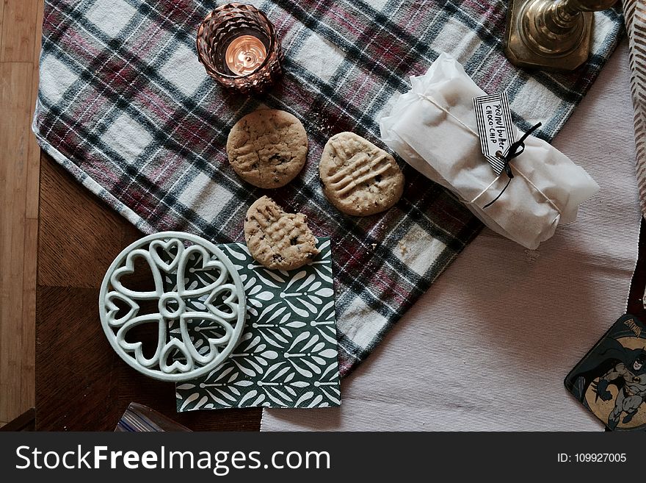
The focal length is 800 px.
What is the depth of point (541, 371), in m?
0.787
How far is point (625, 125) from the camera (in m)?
0.793
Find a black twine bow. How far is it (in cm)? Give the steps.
Pixel: (510, 156)
Edge pixels: (485, 209), (538, 123)
Size in the image = sqrt((538 - 485)^2 + (209 - 123)^2) = 101 px
True size ≈ 9.2 cm
Depth = focal length * true size / size in the image = 800 * 9.2 / 101 = 72.9 cm
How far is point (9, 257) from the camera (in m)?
1.001
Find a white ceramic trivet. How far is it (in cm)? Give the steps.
Pixel: (181, 286)
Edge pixels: (155, 234), (196, 376)
Size in the image = sqrt((196 - 155)^2 + (376 - 234)^2) = 148 px
True size ≈ 14.1 cm
Depth = focal length * true size / size in the image = 800 * 14.1 / 148 = 76.2 cm
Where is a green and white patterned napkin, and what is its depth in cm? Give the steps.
Pixel: (276, 341)
Edge pixels: (241, 406), (329, 240)
Size in the image = sqrt((329 - 241)^2 + (406 - 240)^2) = 188 px
True size ≈ 18.3 cm
Depth = focal length * true size / size in the image = 800 * 18.3 / 188 = 77.9 cm
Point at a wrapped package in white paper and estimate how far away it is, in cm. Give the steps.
Pixel: (464, 162)
Edge pixels: (401, 96), (570, 221)
Size in the image = sqrt((570 - 401)^2 + (221 - 96)^2) = 210 px
True size ≈ 19.4 cm
Depth = focal length * true size / size in the image = 800 * 19.4 / 210 = 73.9 cm
